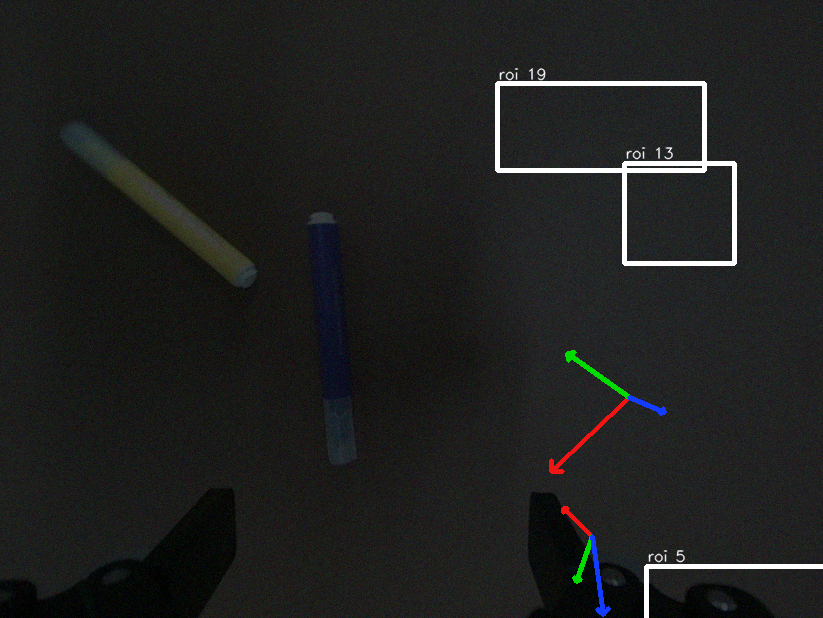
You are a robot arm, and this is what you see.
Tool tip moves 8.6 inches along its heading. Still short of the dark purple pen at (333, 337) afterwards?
No
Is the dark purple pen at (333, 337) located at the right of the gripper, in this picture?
No
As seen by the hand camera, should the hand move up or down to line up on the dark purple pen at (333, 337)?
Camera frame says up.
